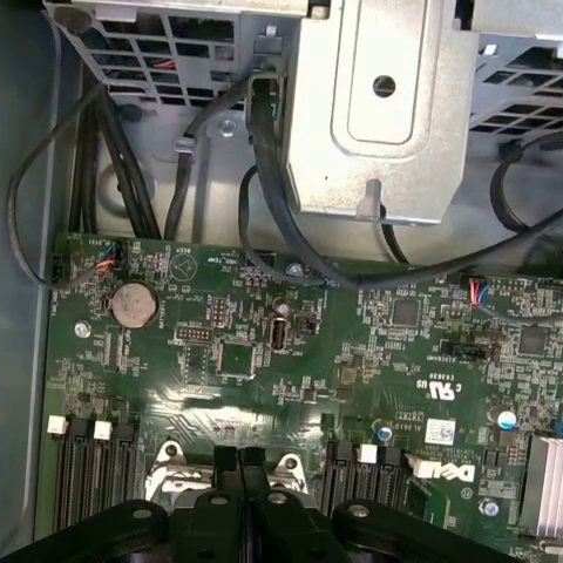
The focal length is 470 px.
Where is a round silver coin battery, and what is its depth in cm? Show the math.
Position in the image: (134, 304)
Edge pixels: (116, 320), (151, 289)
Apparent span = √((151 − 116)² + (320 − 289)²) = 47 px
True span ≈ 2.1 cm
Distance = focal length × true span ÷ apparent span = 470 × 2.1 ÷ 47 = 21.0 cm
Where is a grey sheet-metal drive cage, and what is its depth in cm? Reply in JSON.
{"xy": [380, 106], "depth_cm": 12.5}
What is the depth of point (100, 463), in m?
0.216
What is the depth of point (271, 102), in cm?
14.7
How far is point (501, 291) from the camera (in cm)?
20.7
